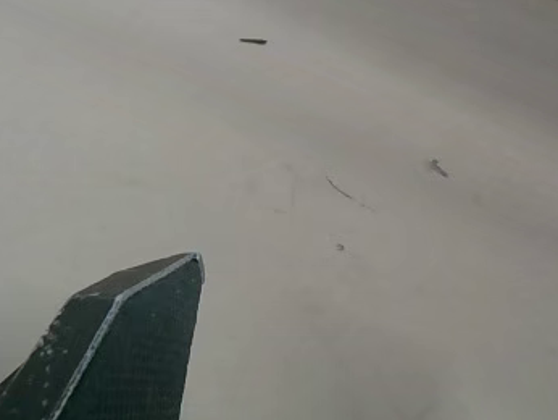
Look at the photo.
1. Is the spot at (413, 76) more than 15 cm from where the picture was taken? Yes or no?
Yes
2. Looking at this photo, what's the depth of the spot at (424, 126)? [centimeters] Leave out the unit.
21.6
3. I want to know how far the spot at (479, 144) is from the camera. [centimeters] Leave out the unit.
21.4
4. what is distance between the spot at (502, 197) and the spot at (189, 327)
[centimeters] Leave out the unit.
13.1
